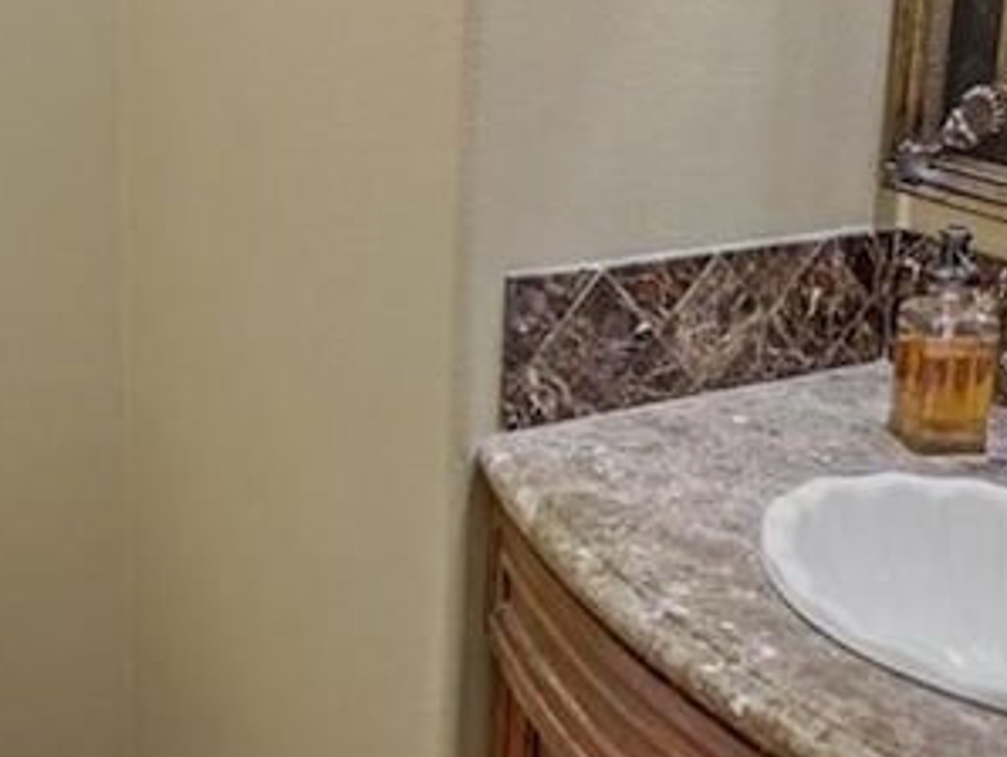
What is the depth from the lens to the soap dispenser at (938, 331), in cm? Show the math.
Edge pixels: (950, 231), (942, 457)
Real size across the line of sight ≈ 20.0 cm
Size in pixels = √((950 − 942)² + (457 − 231)²) = 226 px
Focal length ≈ 1770 px
Distance from the camera = focal length × real size / size in pixels = 1770 × 20.0 / 226 = 156.6 cm
